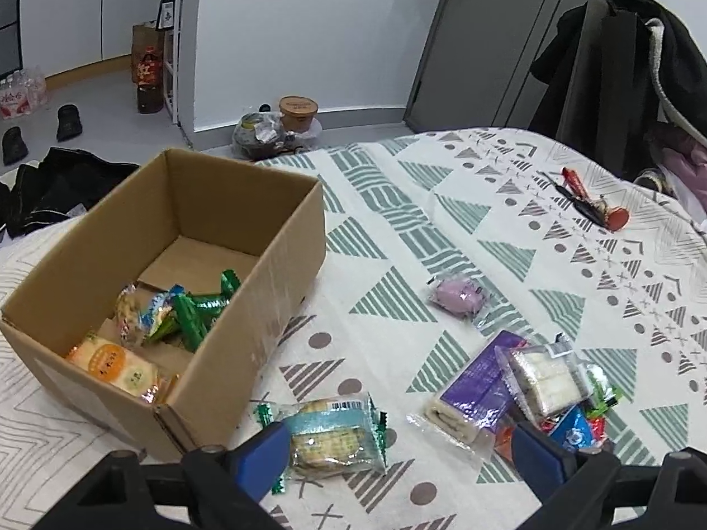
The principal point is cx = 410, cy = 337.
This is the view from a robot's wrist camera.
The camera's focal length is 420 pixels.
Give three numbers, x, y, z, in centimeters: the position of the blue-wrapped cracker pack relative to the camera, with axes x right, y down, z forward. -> (-4.4, 6.8, 25.8)
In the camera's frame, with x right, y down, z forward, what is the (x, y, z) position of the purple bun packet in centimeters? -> (5.2, -2.7, 37.0)
